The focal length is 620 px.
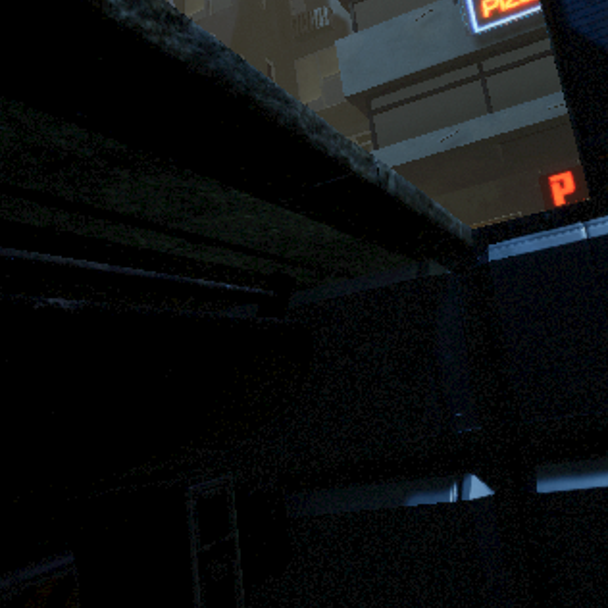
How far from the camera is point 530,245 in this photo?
2513 mm

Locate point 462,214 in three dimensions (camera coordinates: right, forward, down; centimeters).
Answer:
(417, 1539, -236)

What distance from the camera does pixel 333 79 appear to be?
1771 cm

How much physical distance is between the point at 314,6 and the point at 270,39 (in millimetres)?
1738

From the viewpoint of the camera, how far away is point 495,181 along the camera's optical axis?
591 inches

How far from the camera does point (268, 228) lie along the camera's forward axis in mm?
2556

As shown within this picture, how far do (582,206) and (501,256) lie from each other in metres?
0.60

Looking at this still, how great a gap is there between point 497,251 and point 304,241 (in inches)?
34.4

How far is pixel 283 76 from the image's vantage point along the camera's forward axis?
18362 millimetres

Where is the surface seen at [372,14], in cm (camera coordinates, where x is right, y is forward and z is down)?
(168, 1412, -703)

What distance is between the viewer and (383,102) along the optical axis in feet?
45.3

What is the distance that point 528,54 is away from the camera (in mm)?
12199

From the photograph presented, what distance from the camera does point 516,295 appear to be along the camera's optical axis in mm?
2499

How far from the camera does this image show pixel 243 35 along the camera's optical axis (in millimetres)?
17424

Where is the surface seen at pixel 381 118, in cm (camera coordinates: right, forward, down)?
(186, 1381, -436)
